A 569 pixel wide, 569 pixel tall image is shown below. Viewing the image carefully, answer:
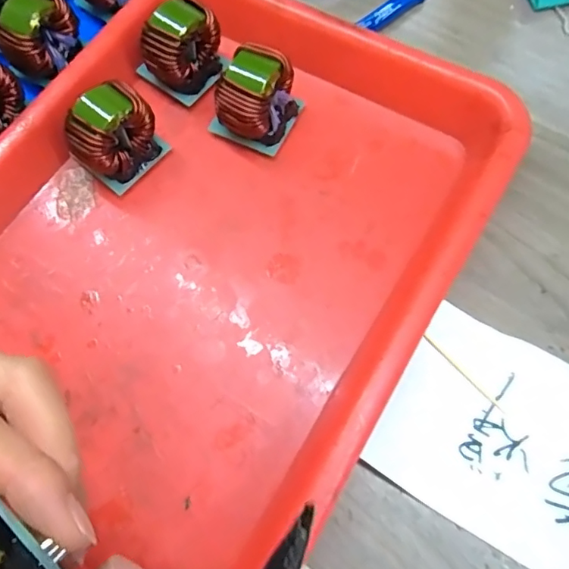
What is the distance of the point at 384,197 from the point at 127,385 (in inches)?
7.00

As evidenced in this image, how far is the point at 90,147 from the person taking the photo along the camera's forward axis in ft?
0.886

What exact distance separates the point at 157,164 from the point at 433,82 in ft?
0.558

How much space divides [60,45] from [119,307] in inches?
7.14

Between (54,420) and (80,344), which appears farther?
(80,344)

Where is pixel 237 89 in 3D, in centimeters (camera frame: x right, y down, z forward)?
(-2.6, -10.8, 27.8)

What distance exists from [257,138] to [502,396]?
0.631 ft

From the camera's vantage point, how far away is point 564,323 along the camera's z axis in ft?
0.927

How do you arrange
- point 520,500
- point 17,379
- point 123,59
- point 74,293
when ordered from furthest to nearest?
point 123,59 → point 74,293 → point 520,500 → point 17,379

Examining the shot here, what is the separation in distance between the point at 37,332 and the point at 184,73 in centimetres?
17.7

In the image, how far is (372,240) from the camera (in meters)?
0.294

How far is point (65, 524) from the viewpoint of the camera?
0.375 feet

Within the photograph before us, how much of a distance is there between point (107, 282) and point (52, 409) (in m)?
0.157

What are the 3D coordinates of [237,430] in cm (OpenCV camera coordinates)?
(-2.4, 7.2, 25.8)

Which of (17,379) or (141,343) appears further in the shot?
(141,343)

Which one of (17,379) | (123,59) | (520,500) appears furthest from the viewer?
(123,59)

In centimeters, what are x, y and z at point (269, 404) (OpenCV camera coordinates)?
(-0.8, 6.0, 26.3)

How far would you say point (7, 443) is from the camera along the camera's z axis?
0.385 ft

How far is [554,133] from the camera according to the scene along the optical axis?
324 millimetres

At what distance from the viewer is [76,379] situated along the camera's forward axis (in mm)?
264

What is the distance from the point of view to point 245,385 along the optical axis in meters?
0.267

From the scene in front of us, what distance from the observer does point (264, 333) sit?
0.276m

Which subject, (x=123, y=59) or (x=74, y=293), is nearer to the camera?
(x=74, y=293)
